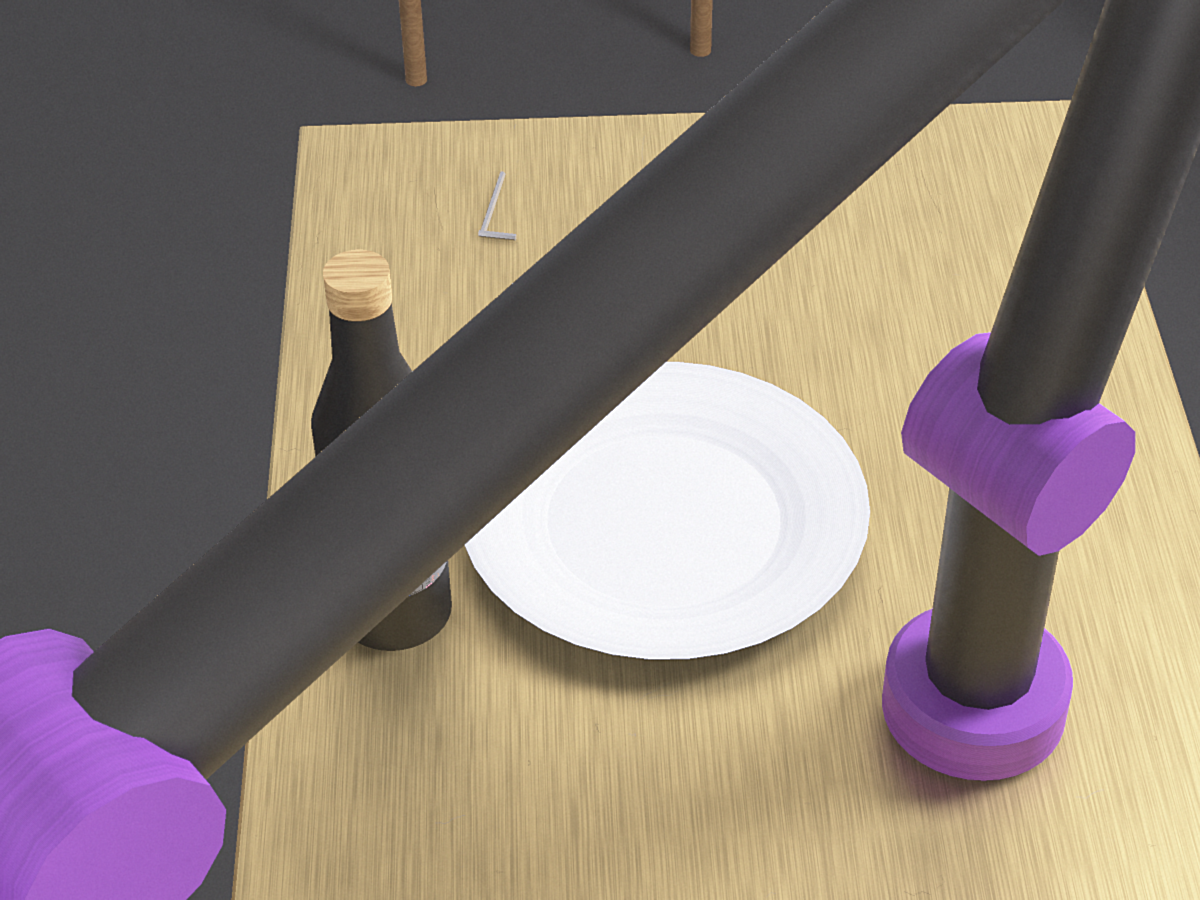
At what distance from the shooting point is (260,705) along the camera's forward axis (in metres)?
0.694

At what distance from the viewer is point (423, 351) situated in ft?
4.357

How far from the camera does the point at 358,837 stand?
1085mm

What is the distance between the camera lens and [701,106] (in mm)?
2926

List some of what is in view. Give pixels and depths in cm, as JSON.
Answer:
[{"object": "plate", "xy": [683, 521], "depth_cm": 122.3}]

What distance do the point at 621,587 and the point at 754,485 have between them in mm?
104

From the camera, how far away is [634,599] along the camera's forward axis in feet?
3.885

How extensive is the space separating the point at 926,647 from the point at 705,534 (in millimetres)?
152

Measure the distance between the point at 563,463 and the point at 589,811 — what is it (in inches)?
9.11

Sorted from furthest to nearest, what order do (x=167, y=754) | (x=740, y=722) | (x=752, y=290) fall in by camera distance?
(x=752, y=290)
(x=740, y=722)
(x=167, y=754)

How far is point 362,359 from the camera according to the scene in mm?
1042

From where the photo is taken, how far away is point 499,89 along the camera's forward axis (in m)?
2.957

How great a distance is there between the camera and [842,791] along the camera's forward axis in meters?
1.100

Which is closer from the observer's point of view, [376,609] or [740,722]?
[376,609]

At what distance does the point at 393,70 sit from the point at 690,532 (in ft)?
6.175

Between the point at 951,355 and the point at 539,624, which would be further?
the point at 539,624

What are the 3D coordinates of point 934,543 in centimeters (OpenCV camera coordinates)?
(18.0, 5.0, 121.5)

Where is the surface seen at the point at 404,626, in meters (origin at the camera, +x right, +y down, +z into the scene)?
(-0.100, 0.090, 1.155)
